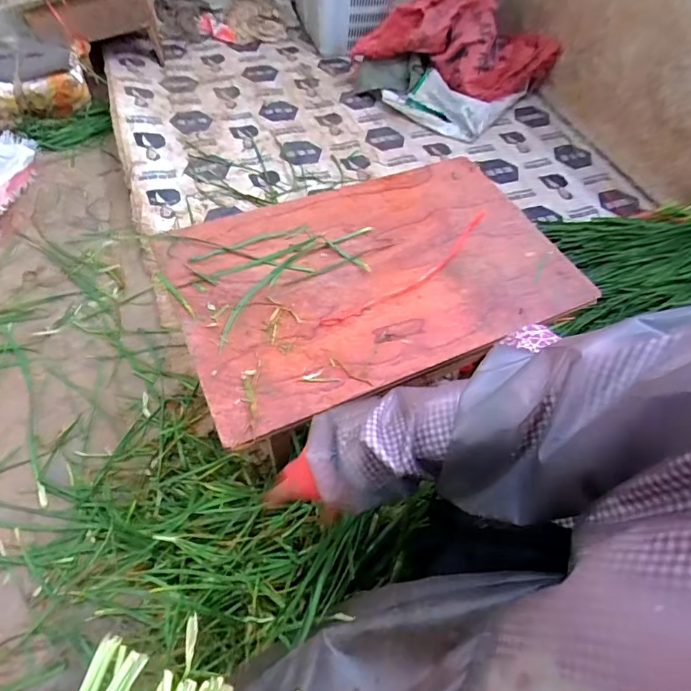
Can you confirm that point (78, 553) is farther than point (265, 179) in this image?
No

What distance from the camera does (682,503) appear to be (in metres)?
0.265

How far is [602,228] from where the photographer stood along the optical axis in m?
1.298

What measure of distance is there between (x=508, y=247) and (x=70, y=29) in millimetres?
1867

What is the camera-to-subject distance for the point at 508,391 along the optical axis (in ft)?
1.288

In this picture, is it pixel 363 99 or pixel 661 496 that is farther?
pixel 363 99

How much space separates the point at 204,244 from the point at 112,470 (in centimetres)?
50.5

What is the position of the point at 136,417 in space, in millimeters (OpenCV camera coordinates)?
(-447, 154, 1013)

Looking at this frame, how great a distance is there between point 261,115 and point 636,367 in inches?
68.58

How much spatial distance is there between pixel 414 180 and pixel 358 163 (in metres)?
0.757

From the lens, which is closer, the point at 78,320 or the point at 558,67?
the point at 78,320

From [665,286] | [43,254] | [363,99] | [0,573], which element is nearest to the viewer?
[0,573]

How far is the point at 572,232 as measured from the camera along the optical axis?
131.3cm

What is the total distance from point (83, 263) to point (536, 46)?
1589 mm

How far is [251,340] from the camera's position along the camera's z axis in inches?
25.38

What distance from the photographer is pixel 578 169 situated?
1574 mm

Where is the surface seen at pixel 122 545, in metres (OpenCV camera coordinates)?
(-0.397, 0.356, 0.845)

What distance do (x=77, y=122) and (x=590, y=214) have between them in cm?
175.4

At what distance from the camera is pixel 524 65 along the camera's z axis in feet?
5.372

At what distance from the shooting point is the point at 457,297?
71.8 centimetres

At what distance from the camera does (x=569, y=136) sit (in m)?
1.697

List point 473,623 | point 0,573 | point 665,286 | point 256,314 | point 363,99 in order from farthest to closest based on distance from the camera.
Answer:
point 363,99, point 665,286, point 0,573, point 256,314, point 473,623

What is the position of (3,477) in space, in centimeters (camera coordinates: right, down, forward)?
(-67.5, 26.0, 93.6)
